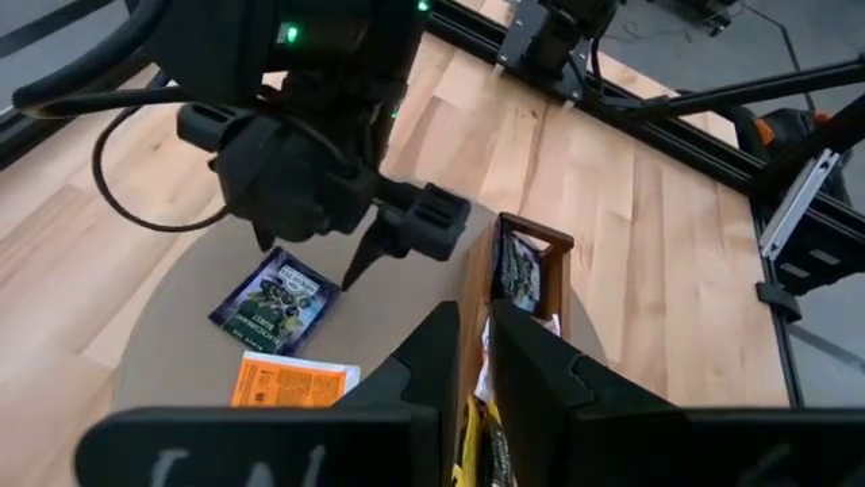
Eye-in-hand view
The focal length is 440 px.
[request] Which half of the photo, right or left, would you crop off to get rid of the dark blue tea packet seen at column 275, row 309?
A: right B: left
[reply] B: left
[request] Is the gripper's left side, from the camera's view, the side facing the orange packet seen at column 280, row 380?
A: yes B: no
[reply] A: yes
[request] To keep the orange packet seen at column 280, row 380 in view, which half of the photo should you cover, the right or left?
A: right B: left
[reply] A: right
